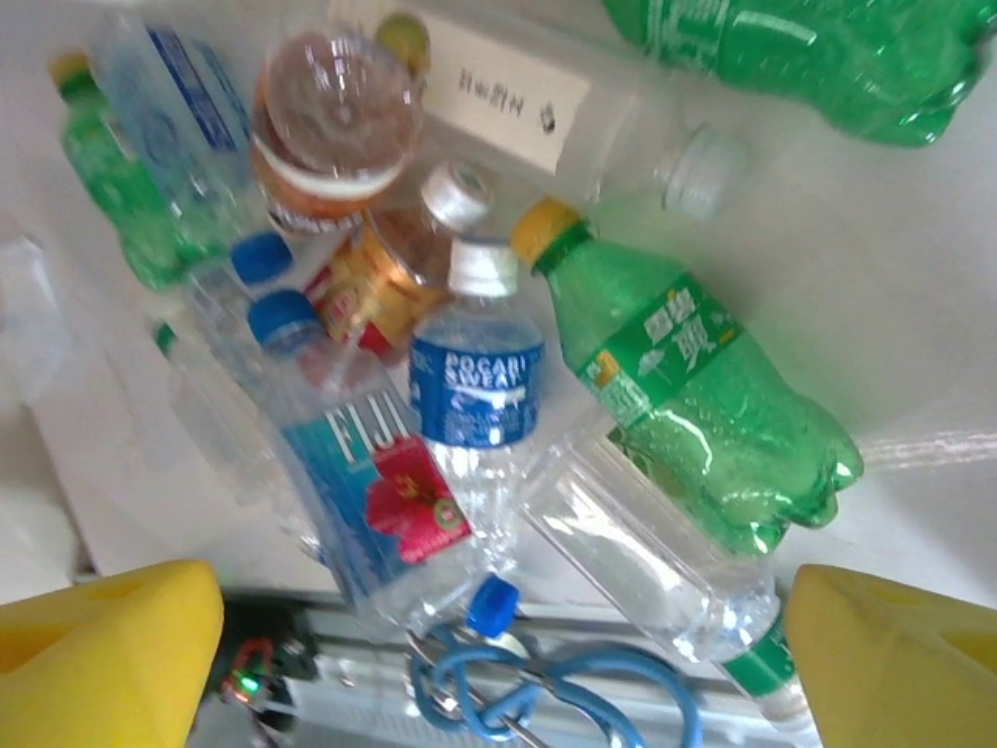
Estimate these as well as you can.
To make 'the green bottle near (x=745, y=452) is ___ the camera than the blue cap near (x=496, y=599)' false, which would you put in the blank, farther from or closer to?
farther from
Swinging the camera left or right would put the green bottle near (x=745, y=452) closer to the centre of view. Which is it?
right
